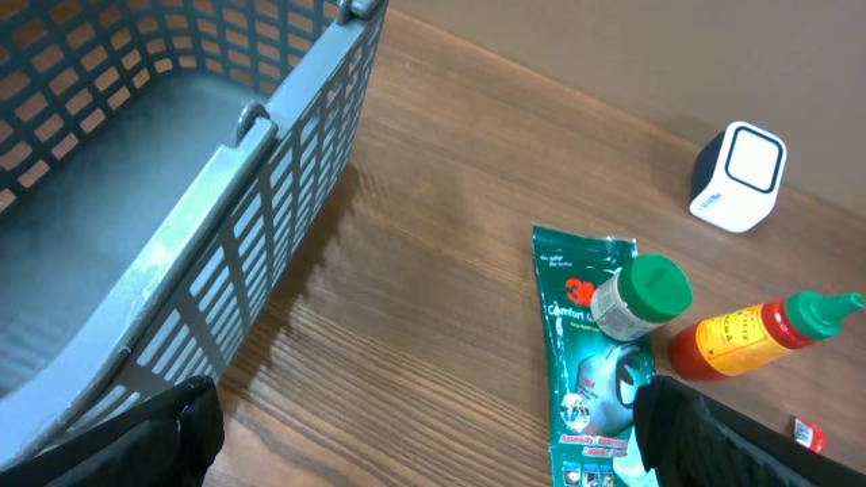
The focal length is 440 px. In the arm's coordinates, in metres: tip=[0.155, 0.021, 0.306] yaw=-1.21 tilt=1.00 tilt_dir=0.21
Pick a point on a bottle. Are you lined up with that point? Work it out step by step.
Bottle: pixel (738, 340)
Going straight down, the gripper lands at: (346, 472)
Error right in the picture ≈ 0.347 m
Error up in the picture ≈ 0.112 m
Picture right, in the arm's axes = (cos(yaw), sin(yaw)) = (cos(-1.21), sin(-1.21)) = (0.353, -0.936)
Picture up, in the arm's axes = (-sin(yaw), cos(yaw)) = (0.936, 0.353)
Move = error right × picture right + error up × picture up = 0.347 × (0.353, -0.936) + 0.112 × (0.936, 0.353) = (0.227, -0.285) m
New position = tip + move = (0.155, 0.021) + (0.227, -0.285) = (0.382, -0.264) m
Distance to move = √(0.227² + (-0.285)²) = 0.364 m
Lined up (within 0.02 m)? 0.364 ≥ 0.02, so no
